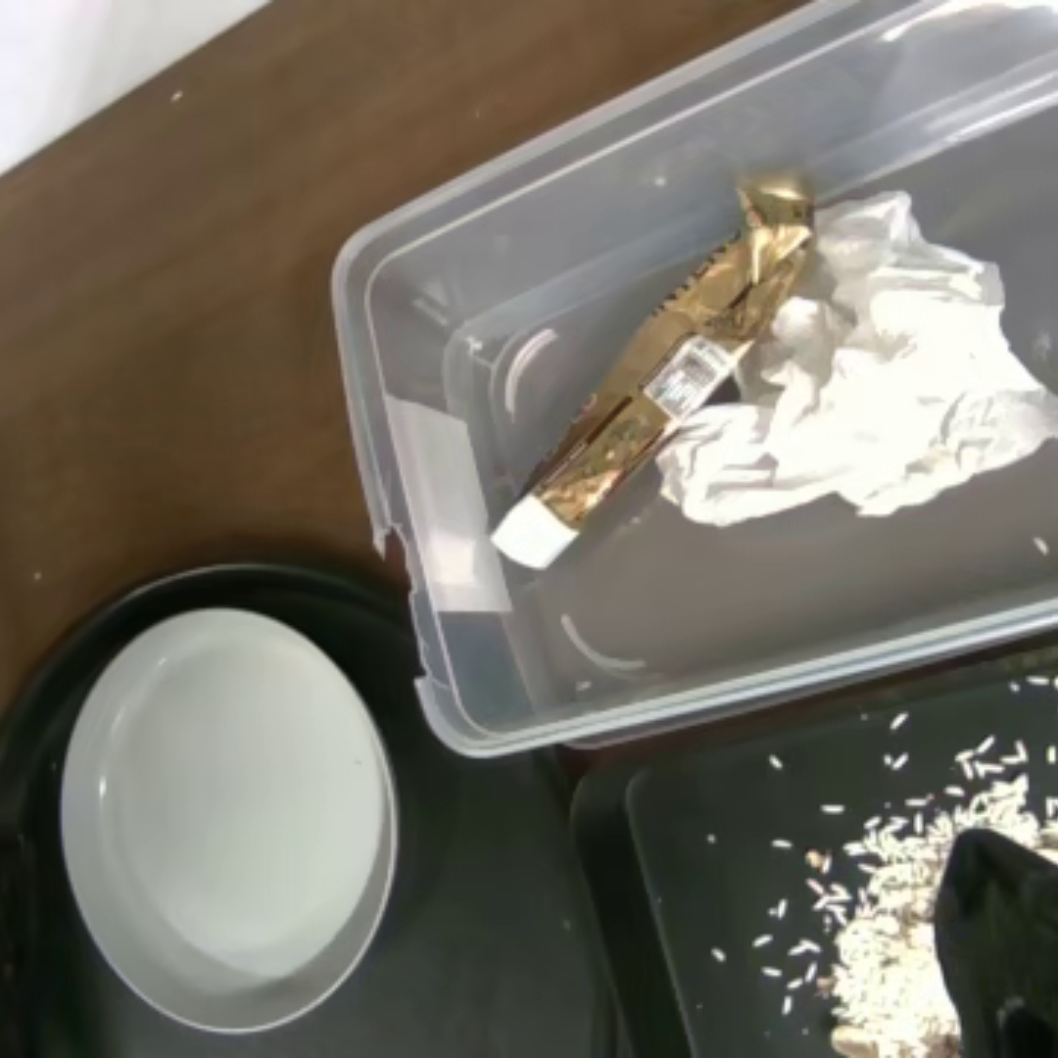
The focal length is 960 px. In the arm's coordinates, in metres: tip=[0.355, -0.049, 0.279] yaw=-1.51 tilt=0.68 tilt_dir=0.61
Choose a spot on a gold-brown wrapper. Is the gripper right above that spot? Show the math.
Gold-brown wrapper: pixel (712, 318)
Spot straight below the gripper: (782, 723)
Gap right in the picture ~ -0.016 m
Gap up in the picture ~ 0.147 m
Picture right, in the arm's axes = (cos(yaw), sin(yaw)) = (cos(-1.51), sin(-1.51)) = (0.061, -0.998)
Picture up, in the arm's axes = (-sin(yaw), cos(yaw)) = (0.998, 0.061)
Move = gap right * picture right + gap up * picture up = -0.016 * (0.061, -0.998) + 0.147 * (0.998, 0.061) = (0.146, 0.025) m
Goal = tip + move = (0.355, -0.049) + (0.146, 0.025) = (0.501, -0.024) m
Length of the move = sqrt(0.146**2 + 0.025**2) = 0.148 m
Lined up (within 0.02 m)? 0.148 >= 0.02, so no
